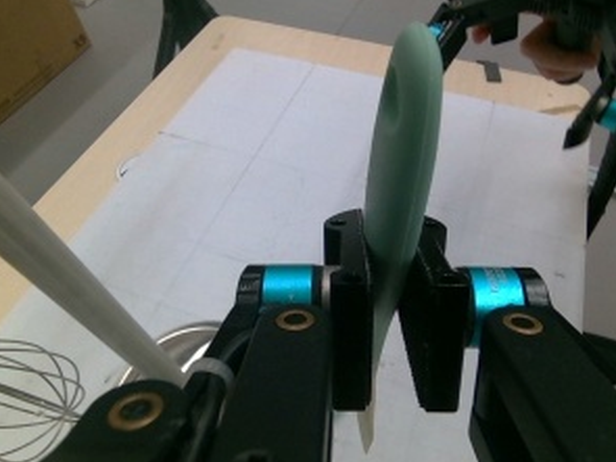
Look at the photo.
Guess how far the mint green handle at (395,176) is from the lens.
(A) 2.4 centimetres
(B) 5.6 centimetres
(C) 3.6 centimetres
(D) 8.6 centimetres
D
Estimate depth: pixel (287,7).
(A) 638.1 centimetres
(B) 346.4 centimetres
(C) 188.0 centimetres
C
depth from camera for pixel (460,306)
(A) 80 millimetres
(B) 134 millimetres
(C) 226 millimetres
A
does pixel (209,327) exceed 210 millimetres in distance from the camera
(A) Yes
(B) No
A
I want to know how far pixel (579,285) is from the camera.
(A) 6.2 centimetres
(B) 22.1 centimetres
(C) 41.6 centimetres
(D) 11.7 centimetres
C
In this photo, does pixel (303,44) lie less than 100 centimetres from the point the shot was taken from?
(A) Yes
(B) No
A
